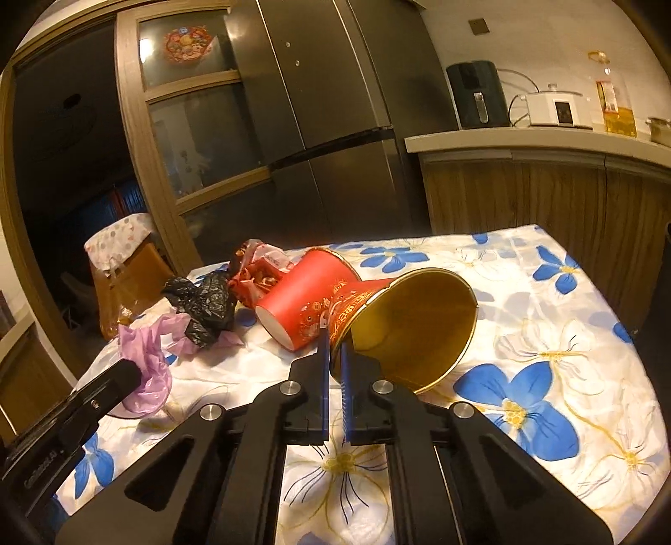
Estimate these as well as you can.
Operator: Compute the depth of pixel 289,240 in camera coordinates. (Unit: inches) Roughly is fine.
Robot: around 55 in
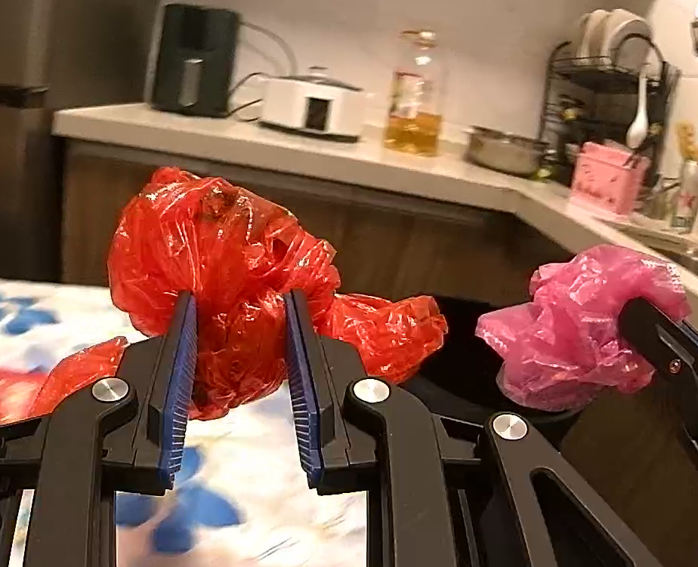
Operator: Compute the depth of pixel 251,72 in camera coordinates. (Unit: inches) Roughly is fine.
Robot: around 50 in
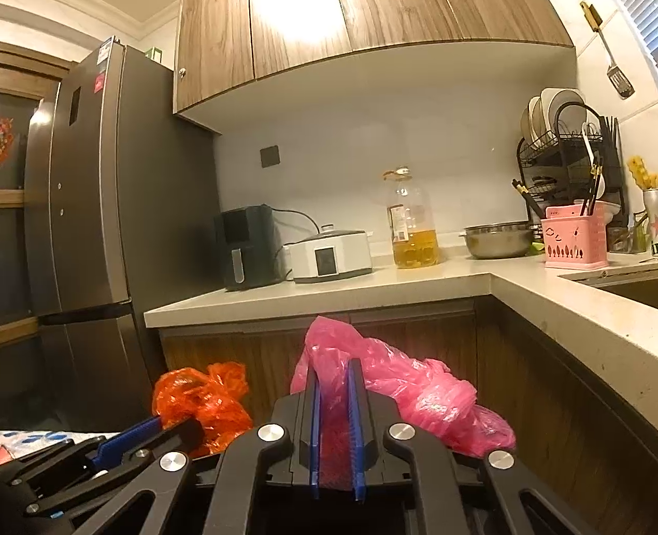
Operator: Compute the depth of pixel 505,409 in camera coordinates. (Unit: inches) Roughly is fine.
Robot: around 24 in
